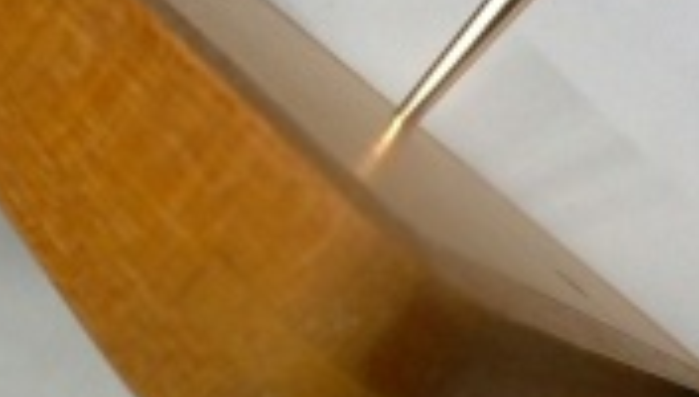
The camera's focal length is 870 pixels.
the point at (585, 216) camera depth:
19 centimeters
the point at (85, 164) camera depth:
7 centimeters
the point at (482, 156) camera depth:
20 centimeters
the point at (283, 287) camera depth:
5 centimeters
the point at (657, 220) camera depth:
18 centimeters
the point at (53, 1) camera depth:
7 centimeters
measured depth of the point at (113, 113):
7 centimeters
the point at (53, 1) → the point at (283, 287) length:
3 centimeters
